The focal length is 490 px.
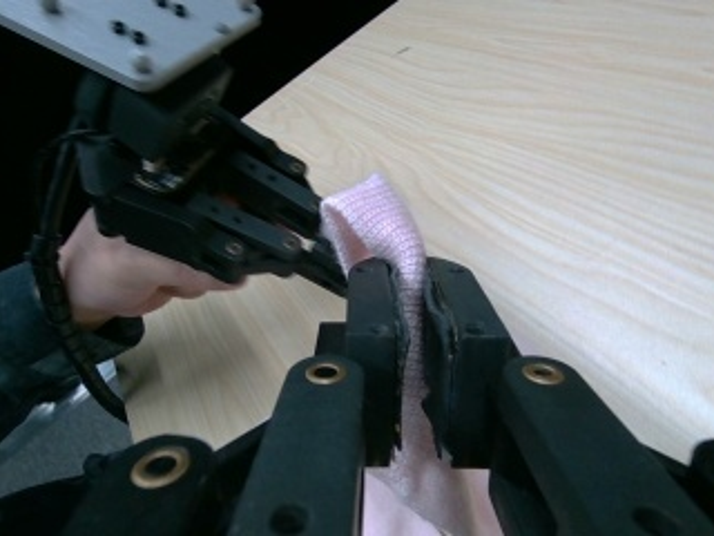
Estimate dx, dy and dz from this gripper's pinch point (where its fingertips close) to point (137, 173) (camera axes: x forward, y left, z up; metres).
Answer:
(0.076, 0.095, 0.043)

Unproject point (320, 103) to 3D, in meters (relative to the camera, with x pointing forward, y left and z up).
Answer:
(0.496, 0.037, 0.168)

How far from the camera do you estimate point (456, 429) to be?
0.080 meters

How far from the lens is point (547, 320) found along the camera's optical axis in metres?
0.242

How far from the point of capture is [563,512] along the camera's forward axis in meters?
0.050

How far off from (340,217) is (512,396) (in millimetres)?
70

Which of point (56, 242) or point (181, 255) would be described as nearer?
point (181, 255)

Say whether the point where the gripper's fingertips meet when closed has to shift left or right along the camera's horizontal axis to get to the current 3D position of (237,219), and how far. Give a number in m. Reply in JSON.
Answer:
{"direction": "left", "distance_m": 0.059}

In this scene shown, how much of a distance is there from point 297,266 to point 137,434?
7.54 inches

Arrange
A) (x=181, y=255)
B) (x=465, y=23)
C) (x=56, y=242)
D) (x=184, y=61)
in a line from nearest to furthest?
(x=184, y=61) < (x=181, y=255) < (x=56, y=242) < (x=465, y=23)

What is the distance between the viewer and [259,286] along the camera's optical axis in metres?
0.353

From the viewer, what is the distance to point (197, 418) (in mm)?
298

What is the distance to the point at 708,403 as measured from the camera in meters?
0.191

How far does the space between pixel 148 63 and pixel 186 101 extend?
0.022 metres

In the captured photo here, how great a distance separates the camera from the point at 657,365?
0.682 feet

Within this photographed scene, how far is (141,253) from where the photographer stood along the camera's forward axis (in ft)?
0.726

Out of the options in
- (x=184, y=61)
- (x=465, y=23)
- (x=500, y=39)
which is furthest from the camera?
(x=465, y=23)

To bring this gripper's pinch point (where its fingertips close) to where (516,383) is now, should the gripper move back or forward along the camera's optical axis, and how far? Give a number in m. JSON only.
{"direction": "back", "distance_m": 0.044}

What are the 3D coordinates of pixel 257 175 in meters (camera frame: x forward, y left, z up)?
(0.213, 0.043, 0.041)

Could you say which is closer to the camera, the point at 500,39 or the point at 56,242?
the point at 56,242

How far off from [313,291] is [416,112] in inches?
7.38

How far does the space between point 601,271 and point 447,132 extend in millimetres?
176

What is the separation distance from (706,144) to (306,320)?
0.255 m

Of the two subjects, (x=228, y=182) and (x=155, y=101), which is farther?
(x=228, y=182)

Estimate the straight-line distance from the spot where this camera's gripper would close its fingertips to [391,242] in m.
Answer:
0.013

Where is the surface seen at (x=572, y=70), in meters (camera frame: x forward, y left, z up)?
(0.359, -0.161, 0.148)

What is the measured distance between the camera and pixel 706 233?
23.6cm
